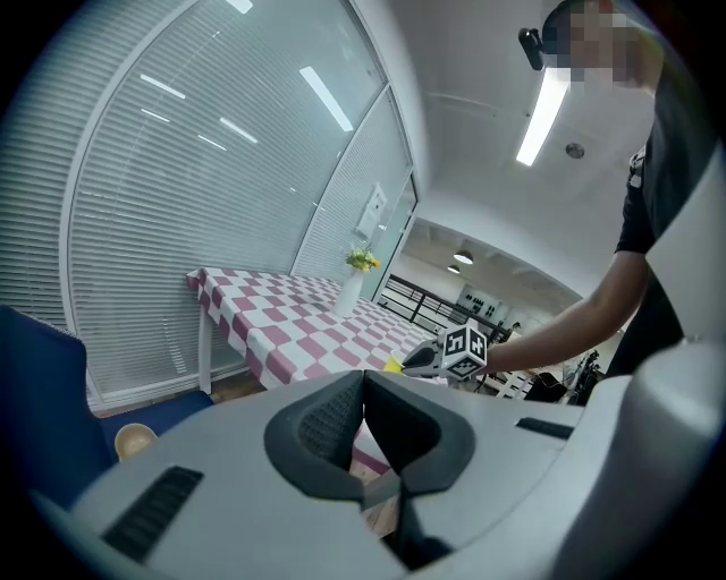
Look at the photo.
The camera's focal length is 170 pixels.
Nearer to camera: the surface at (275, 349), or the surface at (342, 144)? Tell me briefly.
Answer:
The surface at (275, 349), I think.
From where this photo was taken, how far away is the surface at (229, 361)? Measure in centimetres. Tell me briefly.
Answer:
92.7 cm.
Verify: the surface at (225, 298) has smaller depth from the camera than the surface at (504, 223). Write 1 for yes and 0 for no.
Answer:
1
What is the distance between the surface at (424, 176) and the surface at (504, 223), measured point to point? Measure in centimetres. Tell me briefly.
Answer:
Best guess: 157.3 cm.
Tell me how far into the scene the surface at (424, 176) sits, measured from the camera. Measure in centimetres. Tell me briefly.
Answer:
It's roughly 238.7 cm from the lens.
